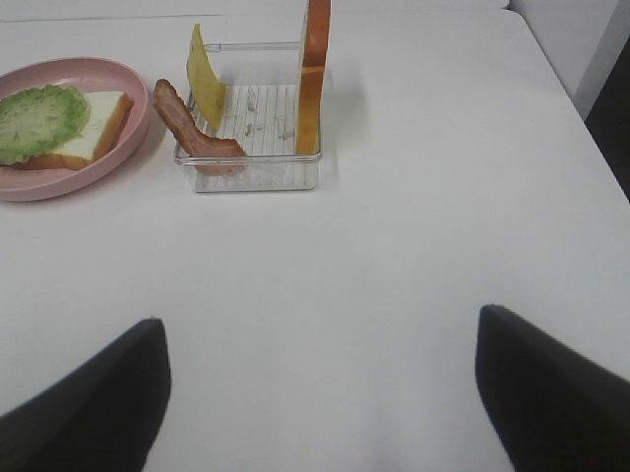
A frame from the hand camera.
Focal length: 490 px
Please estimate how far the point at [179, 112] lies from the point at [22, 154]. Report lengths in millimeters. approx. 167 mm
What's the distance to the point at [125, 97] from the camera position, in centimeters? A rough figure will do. approx. 54 cm
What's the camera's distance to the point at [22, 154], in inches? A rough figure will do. approx. 19 in
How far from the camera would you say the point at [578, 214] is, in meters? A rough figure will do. approx. 0.45 m
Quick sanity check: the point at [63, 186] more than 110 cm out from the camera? no
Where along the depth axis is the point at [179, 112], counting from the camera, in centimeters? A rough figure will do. approx. 45 cm
